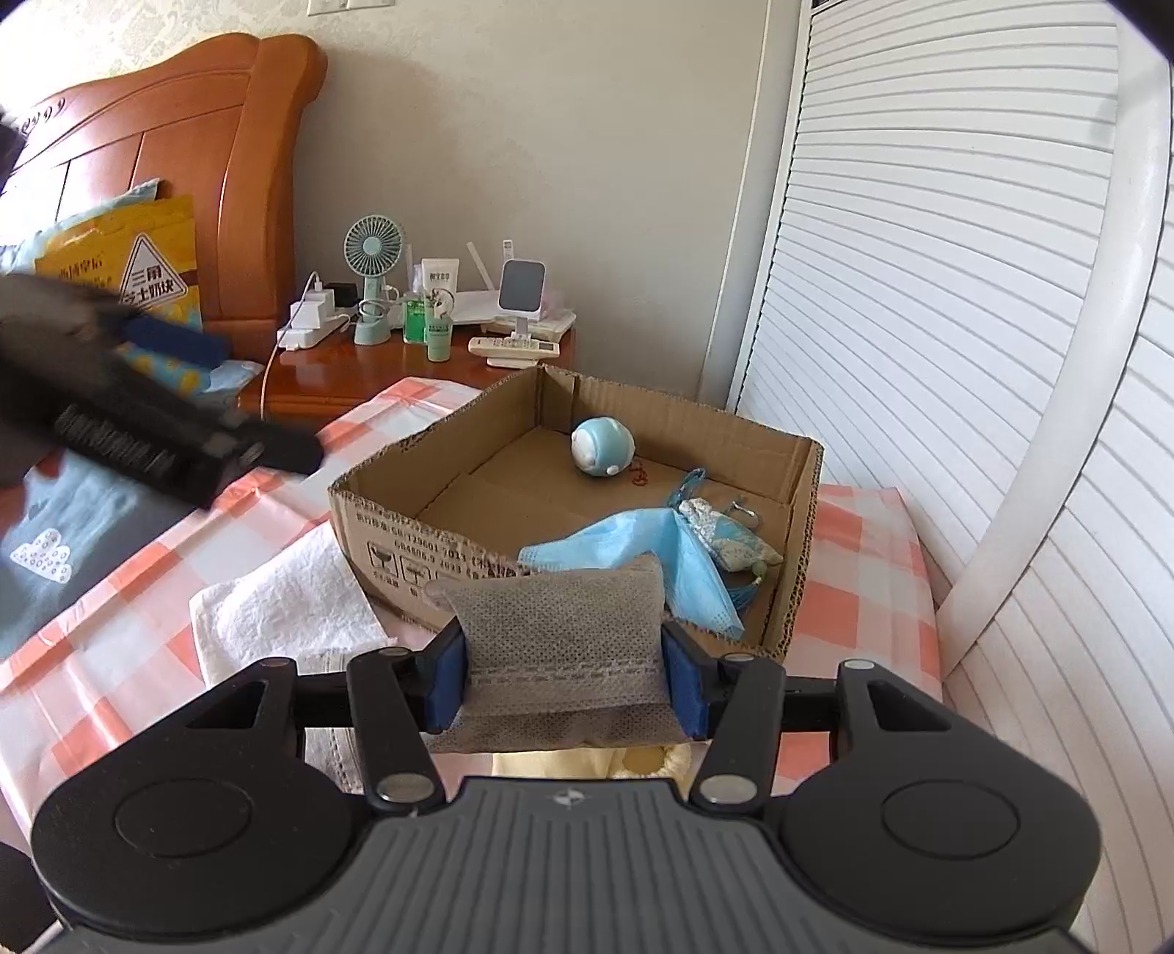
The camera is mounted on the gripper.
Question: Which of the pale blue round toy or the grey fabric pouch has the larger y coordinate if y increases upward in the image?
Answer: the pale blue round toy

Question: Would the grey fabric pouch need a longer hook than the pale blue round toy to pull it in to the camera?
Answer: no

Question: If this photo were turned upside down, which would then appear lower in it: the pale blue round toy or the grey fabric pouch?
Answer: the pale blue round toy

Question: Pushing the pink-and-white checked cloth at column 866, row 588 leftward: does that bring it nearer the image centre?
Answer: yes

